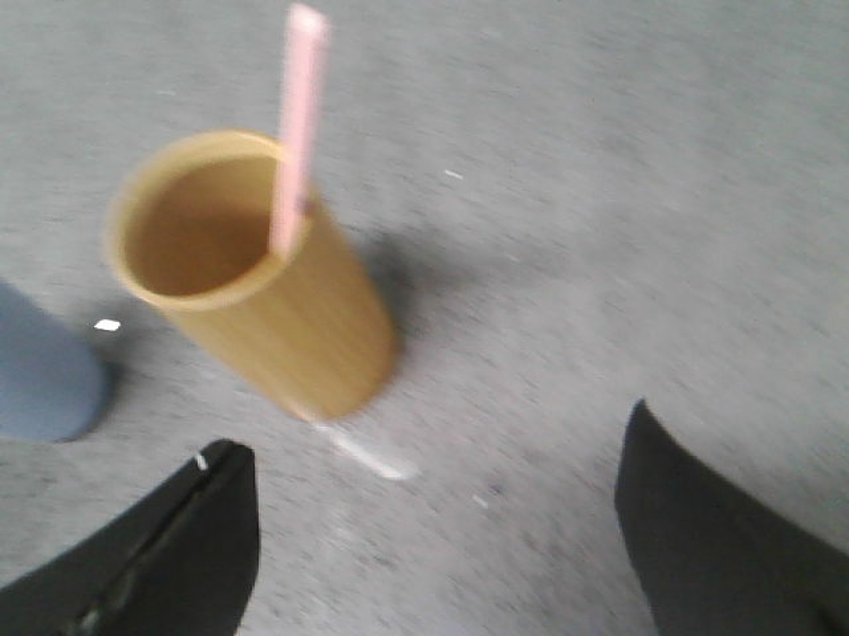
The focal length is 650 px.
Q1. Quick sanity check: is the pale pink chopstick near (297, 127) closer than 7.1 in to the end effector tips?
[A] No [B] Yes
A1. B

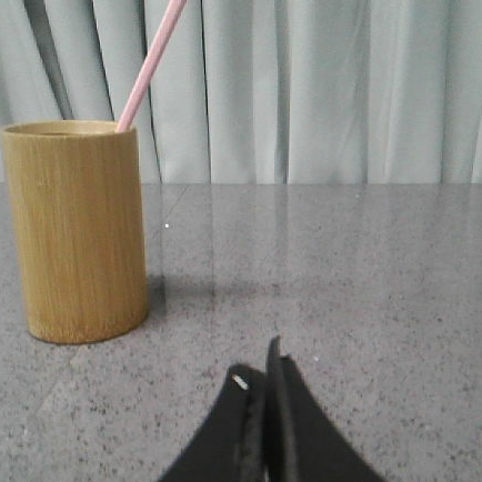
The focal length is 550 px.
Q2. Quick sanity check: is the pink chopstick near (151, 66) closer than 20 in to the end effector tips?
[A] No [B] Yes
A2. B

